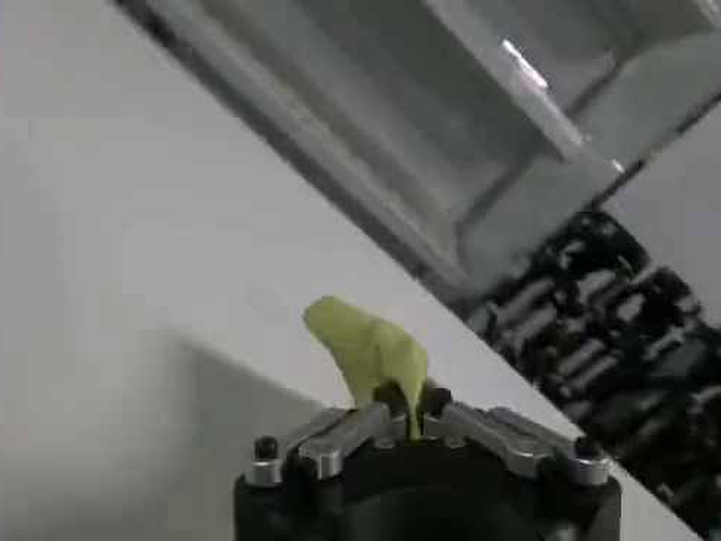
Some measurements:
[INFO] the surface at 24,506 z-depth (m): 0.168
[INFO] distance from the surface at 25,371 to the surface at 60,31 (m): 0.340
[INFO] the surface at 149,150 depth from viewpoint (m): 0.382
[INFO] the surface at 376,185 range from camera (m): 1.068
[INFO] the surface at 25,371 distance to camera (m): 0.199
[INFO] the surface at 60,31 depth estimate (m): 0.413
[INFO] depth at the surface at 445,100 (m): 1.289
[INFO] range to the surface at 667,396 (m): 1.355
